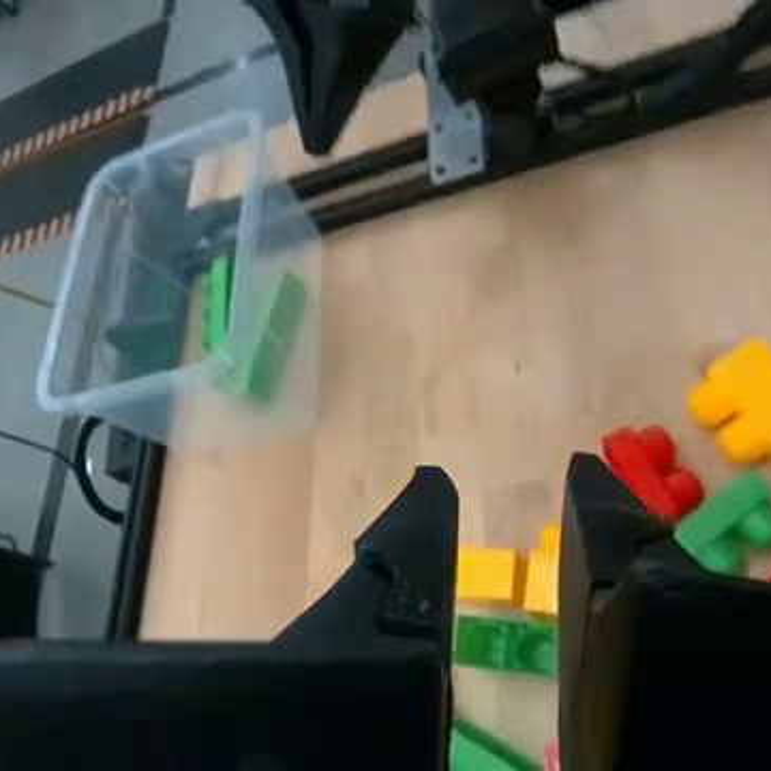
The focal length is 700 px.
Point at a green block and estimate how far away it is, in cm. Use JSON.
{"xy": [737, 523], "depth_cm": 39.5}
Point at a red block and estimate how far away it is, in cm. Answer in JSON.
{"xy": [641, 450], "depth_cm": 43.4}
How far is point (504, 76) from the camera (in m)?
0.536
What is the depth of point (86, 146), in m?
2.538
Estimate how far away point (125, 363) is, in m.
0.607
